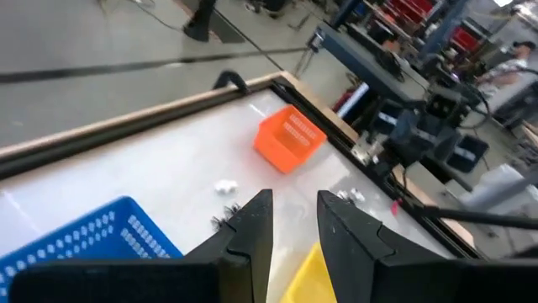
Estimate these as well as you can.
Looking through the wrist camera, the vertical separation between the gripper's forward line and the blue basket near column 114, row 234 is 13 centimetres down.
Seen from the wrist camera, the blue basket near column 114, row 234 is offset from the fingertips by 19 centimetres left.
To be level with the blue basket near column 114, row 234, the gripper must still advance 16 centimetres.
